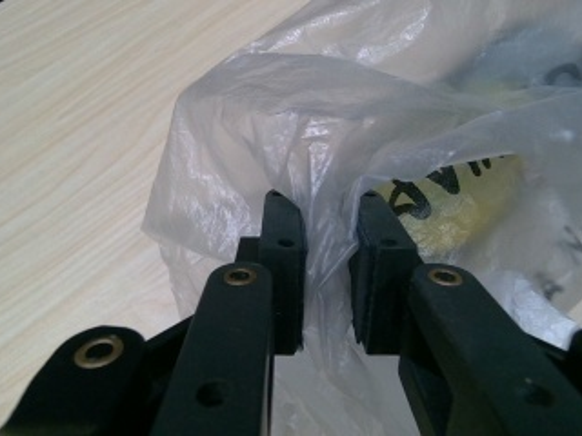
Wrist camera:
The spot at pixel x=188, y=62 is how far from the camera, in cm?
31.0 centimeters
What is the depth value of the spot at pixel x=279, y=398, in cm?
19.6 centimeters
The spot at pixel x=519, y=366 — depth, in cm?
5.4 centimeters
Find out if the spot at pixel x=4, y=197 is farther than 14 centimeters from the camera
yes
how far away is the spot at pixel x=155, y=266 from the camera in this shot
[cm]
24.0 centimeters
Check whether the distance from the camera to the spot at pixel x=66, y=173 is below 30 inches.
yes
